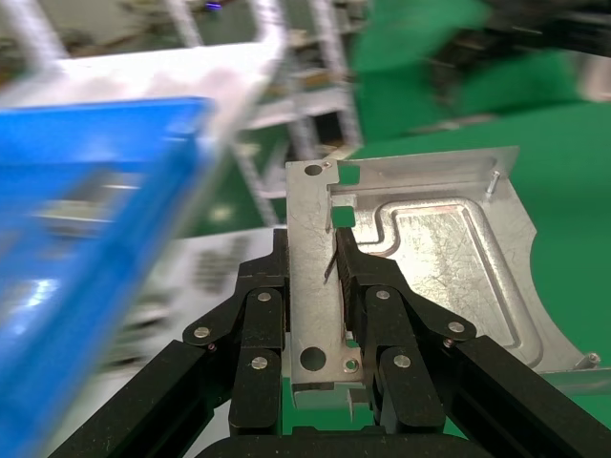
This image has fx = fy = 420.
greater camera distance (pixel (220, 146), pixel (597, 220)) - pixel (597, 220)
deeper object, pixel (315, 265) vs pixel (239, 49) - pixel (239, 49)
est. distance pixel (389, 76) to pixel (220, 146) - 42.0 in
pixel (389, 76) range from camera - 54.2 in
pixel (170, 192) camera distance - 14.1 in
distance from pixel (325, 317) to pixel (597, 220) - 23.7 in
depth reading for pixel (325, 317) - 5.6 in
